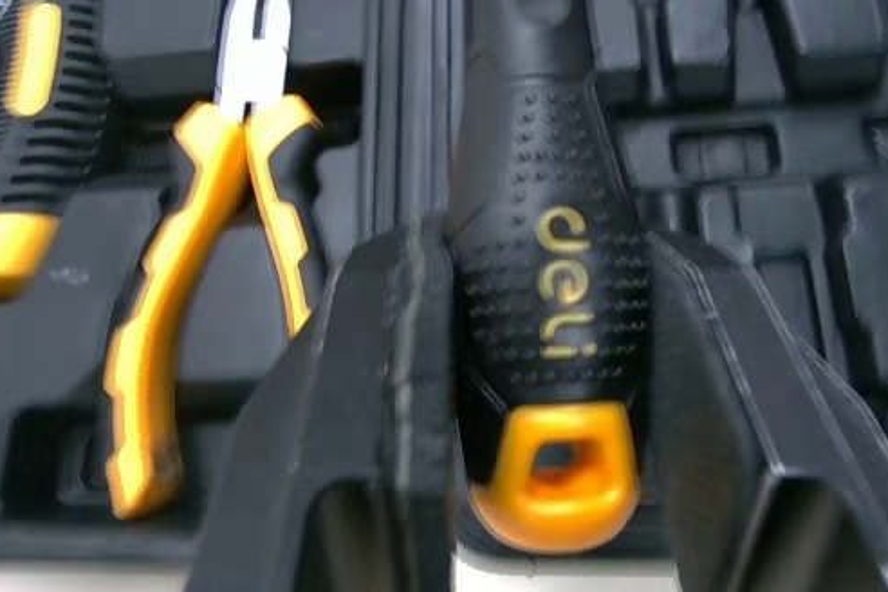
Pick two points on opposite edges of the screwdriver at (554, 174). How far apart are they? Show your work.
True size: about 2.0 cm
Endpoints: (448, 182), (617, 170)
Apparent size = sqrt((617 - 448)^2 + (182 - 170)^2) = 169 px
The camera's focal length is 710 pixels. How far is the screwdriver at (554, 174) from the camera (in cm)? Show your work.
Distance = focal length * true size / apparent size = 710 * 2.0 / 169 = 8.4 cm
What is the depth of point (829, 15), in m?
0.161
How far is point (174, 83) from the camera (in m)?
0.188
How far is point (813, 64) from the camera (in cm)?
16.1
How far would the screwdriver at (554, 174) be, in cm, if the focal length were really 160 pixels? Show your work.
Distance = focal length * true size / apparent size = 160 * 2.0 / 169 = 1.9 cm
